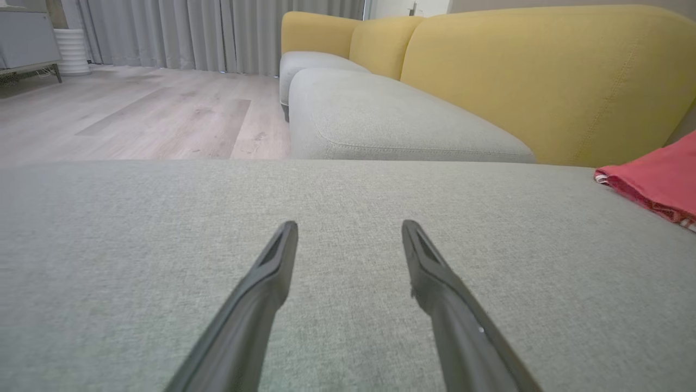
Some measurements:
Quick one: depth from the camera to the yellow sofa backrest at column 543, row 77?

65.8 cm

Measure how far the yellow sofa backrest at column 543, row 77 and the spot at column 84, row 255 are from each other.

90.4 cm

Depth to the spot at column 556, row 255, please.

19.3 cm

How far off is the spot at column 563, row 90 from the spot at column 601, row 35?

12.2 cm

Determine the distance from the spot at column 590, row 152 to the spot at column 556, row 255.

59.4 cm

